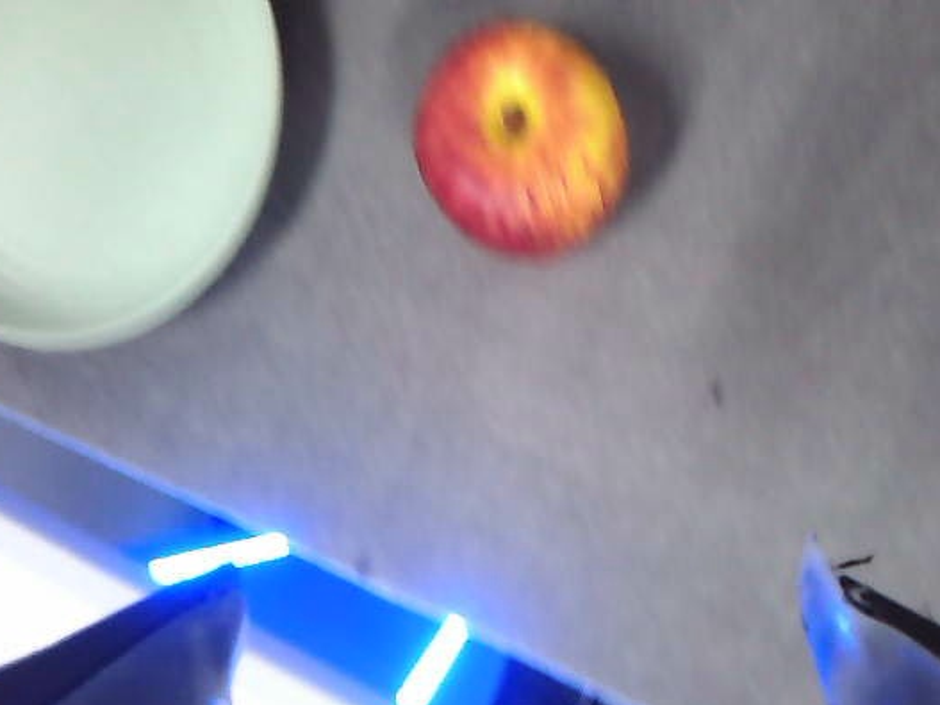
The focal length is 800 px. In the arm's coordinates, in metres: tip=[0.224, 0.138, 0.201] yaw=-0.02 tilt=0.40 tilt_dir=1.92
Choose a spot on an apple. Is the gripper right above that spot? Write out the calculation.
Apple: at (519, 124)
Going straight down, the gripper lands at: (599, 491)
Gap right in the image ~ -0.023 m
Gap up in the image ~ 0.125 m
Image right, in the arm's axes = (cos(yaw), sin(yaw)) = (cos(-0.02), sin(-0.02)) = (1.000, -0.020)
Image up, in the arm's axes = (-sin(yaw), cos(yaw)) = (0.020, 1.000)
Move = gap right * image right + gap up * image up = -0.023 * (1.000, -0.020) + 0.125 * (0.020, 1.000) = (-0.021, 0.125) m
Goal = tip + move = (0.224, 0.138) + (-0.021, 0.125) = (0.203, 0.263) m
Distance to move = sqrt((-0.021)**2 + 0.125**2) = 0.127 m
Lined up (within 0.02 m)? 0.127 >= 0.02, so no
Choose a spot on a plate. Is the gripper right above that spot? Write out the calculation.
Plate: at (115, 124)
Going straight down, the gripper lands at: (599, 491)
Gap right in the image ~ -0.205 m
Gap up in the image ~ 0.150 m
Image right, in the arm's axes = (cos(yaw), sin(yaw)) = (cos(-0.02), sin(-0.02)) = (1.000, -0.020)
Image up, in the arm's axes = (-sin(yaw), cos(yaw)) = (0.020, 1.000)
Move = gap right * image right + gap up * image up = -0.205 * (1.000, -0.020) + 0.150 * (0.020, 1.000) = (-0.202, 0.154) m
Goal = tip + move = (0.224, 0.138) + (-0.202, 0.154) = (0.022, 0.292) m
Distance to move = sqrt((-0.202)**2 + 0.154**2) = 0.254 m
Lined up (within 0.02 m)? 0.254 >= 0.02, so no
